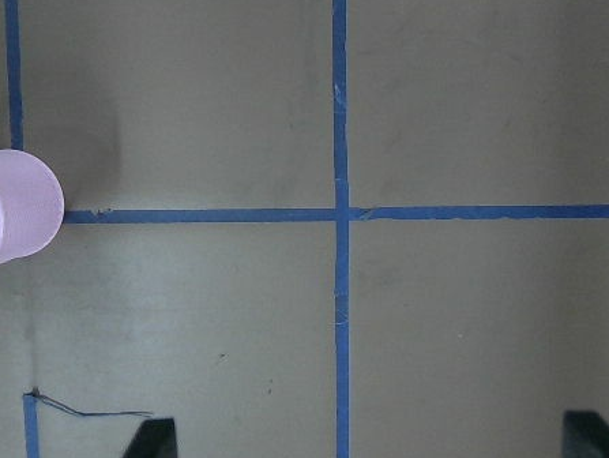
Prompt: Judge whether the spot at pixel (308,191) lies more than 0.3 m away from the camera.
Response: Yes

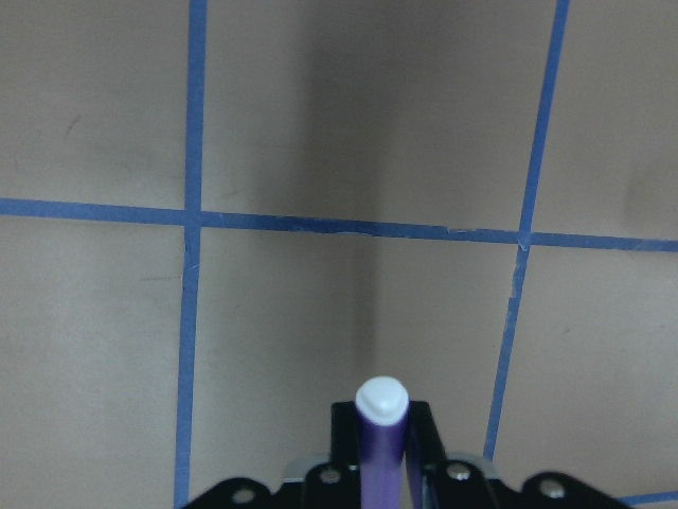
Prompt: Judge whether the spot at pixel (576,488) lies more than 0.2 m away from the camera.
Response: No

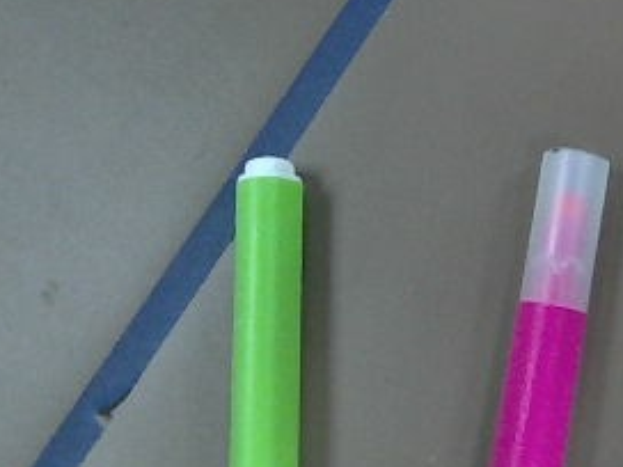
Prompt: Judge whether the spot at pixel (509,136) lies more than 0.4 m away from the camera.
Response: No

